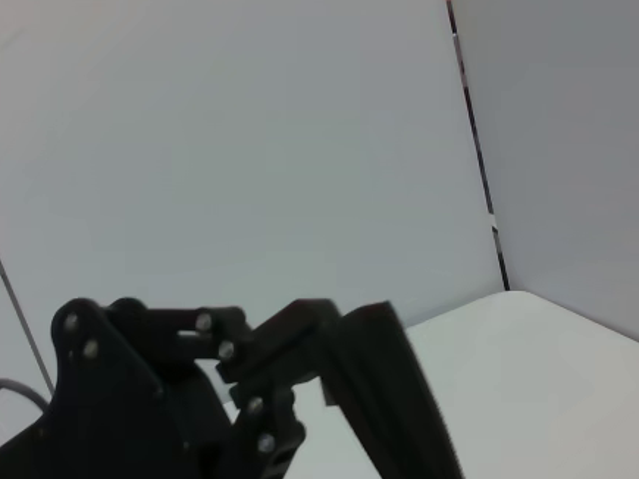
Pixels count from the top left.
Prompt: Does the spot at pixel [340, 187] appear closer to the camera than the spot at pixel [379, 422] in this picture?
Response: No.

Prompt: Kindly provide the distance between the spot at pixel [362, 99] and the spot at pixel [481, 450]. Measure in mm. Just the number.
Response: 286

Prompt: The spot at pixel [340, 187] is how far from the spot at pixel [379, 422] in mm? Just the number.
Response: 534

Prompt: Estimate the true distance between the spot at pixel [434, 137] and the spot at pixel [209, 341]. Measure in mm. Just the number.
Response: 556

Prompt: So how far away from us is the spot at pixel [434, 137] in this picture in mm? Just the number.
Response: 732

